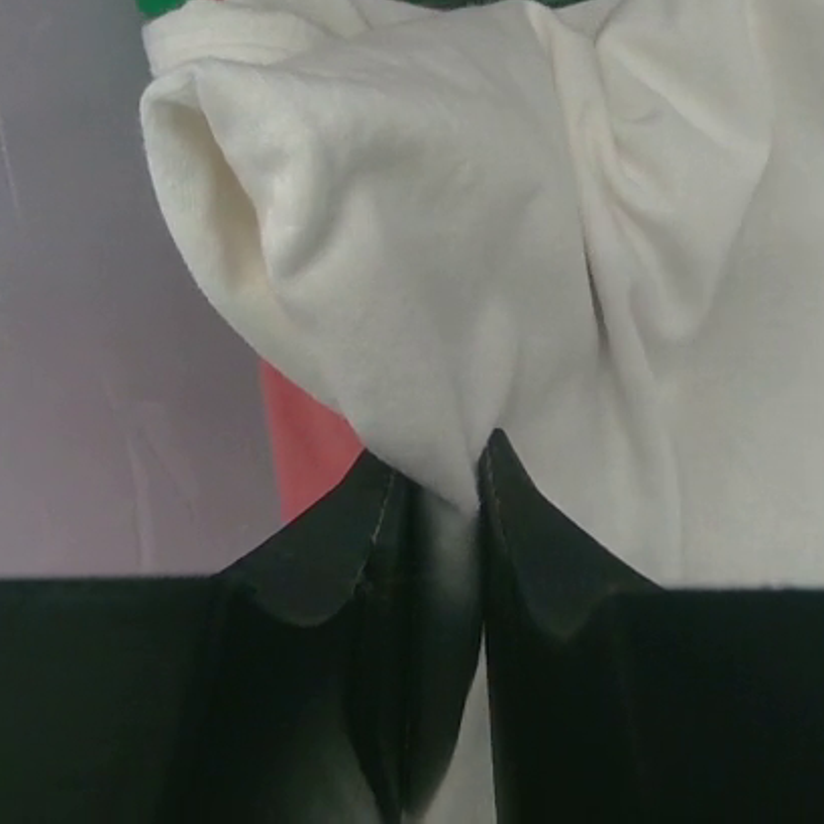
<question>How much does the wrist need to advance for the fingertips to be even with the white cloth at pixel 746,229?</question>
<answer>In the pointing direction, the distance still to close between the jaws and the white cloth at pixel 746,229 is 3.4 cm.</answer>
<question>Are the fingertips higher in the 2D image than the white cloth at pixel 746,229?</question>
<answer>No.</answer>
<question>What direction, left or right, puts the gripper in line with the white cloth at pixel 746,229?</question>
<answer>Measured against the claw, the white cloth at pixel 746,229 lies right.</answer>
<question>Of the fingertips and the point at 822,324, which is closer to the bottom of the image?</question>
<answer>The fingertips are closer to the bottom edge than the point at 822,324.</answer>
